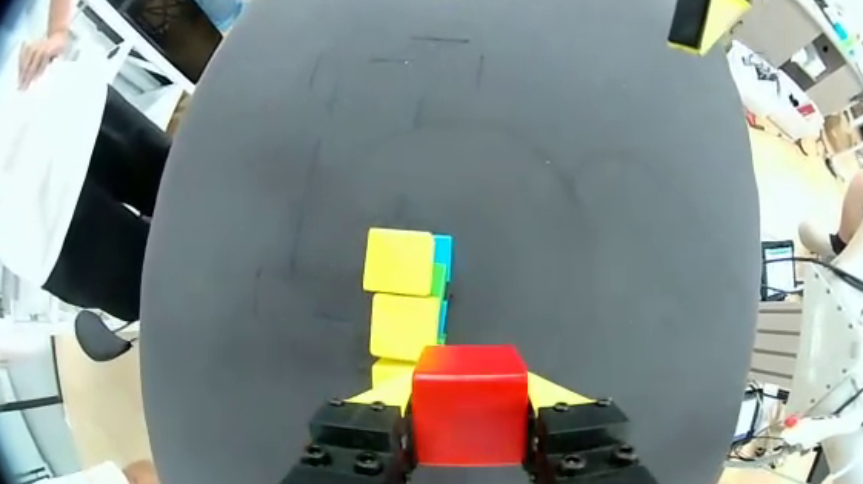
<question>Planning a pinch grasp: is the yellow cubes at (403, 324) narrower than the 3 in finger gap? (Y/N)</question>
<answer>Y</answer>
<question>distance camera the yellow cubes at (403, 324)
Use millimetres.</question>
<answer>Approximately 148 mm.</answer>
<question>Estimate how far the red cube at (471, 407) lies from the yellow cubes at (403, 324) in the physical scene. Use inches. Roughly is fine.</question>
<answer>About 3 in, straight-line.</answer>
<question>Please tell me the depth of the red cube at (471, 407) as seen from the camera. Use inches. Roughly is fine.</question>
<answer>Depth: 3 in.</answer>
